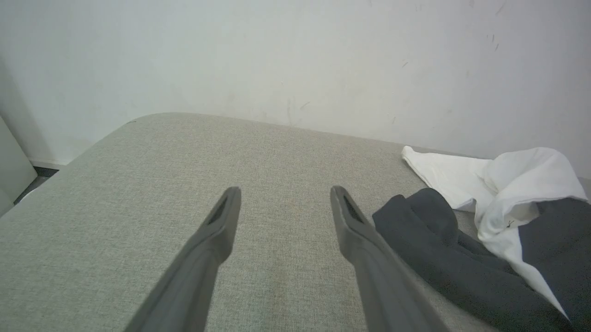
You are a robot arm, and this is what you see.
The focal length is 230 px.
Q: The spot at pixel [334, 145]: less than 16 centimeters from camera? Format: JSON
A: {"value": false}
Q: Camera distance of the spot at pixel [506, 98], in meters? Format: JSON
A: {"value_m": 0.51}
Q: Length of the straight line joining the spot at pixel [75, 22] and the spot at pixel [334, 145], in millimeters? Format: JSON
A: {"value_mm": 606}
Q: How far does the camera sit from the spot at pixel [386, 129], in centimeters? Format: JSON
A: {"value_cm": 58}
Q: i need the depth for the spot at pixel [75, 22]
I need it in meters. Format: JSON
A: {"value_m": 0.46}
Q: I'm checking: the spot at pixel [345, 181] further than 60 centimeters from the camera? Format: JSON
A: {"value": false}
